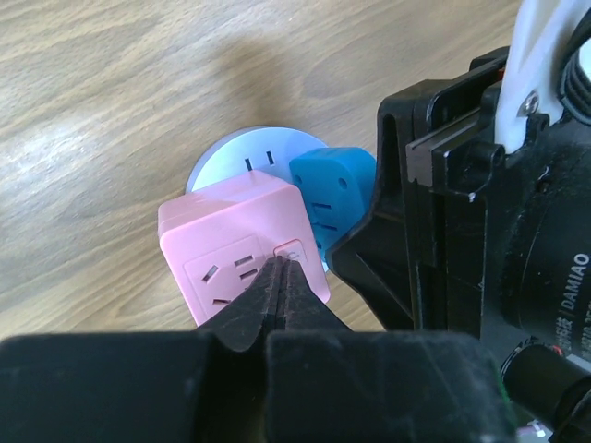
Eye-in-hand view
The depth of point (281,112) is 22.4 cm.
Between point (126,237) and point (462,142), the one that comes first in depth is point (462,142).
Point (295,138) is at a depth of 20.2 cm.
The distance separating point (452,119) and point (522,203) is roughly 2.6 cm.
In this photo, of point (265,122) and point (452,119), the one closer to the camera is point (452,119).
In camera coordinates, point (522,203) has a depth of 8.6 cm.
Taking depth into account, point (295,138) and point (265,122) are 3.2 cm apart.
